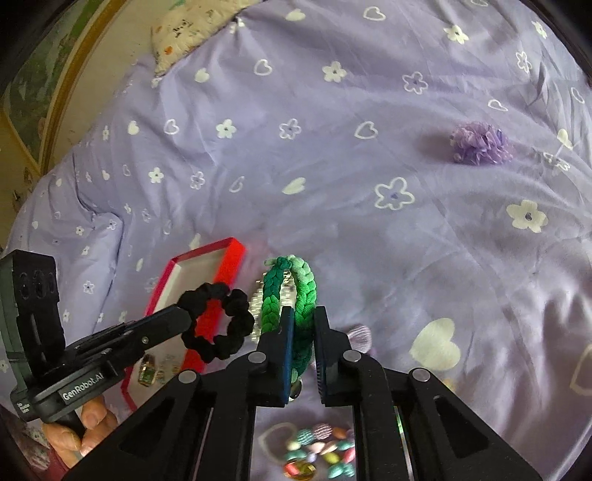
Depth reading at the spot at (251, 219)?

32 cm

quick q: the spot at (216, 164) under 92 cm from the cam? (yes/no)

yes

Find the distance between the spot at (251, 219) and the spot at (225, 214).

8 cm

